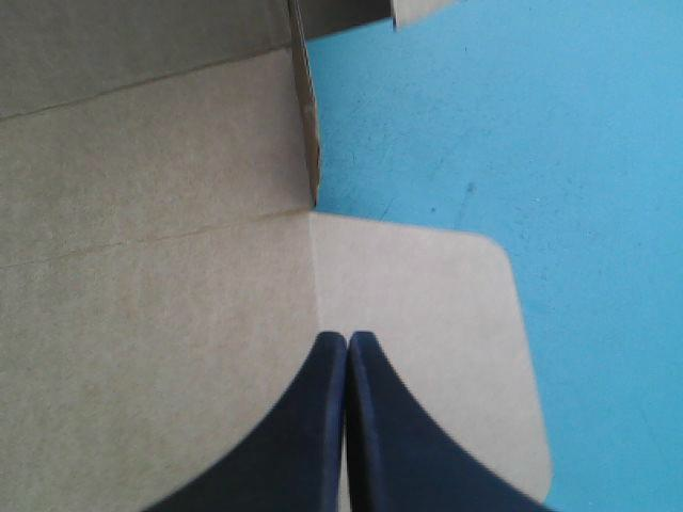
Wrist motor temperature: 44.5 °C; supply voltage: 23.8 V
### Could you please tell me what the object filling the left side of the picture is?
Brown cardboard, folded and creased

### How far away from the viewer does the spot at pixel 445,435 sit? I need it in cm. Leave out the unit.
7.9

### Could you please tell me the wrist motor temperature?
44.5 °C

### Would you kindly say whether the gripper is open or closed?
The gripper appears to be closed.

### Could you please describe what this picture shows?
Two dark gripper fingers point up from the bottom edge over a piece of folded brown cardboard with a rounded flap, lying on a plain blue surface.

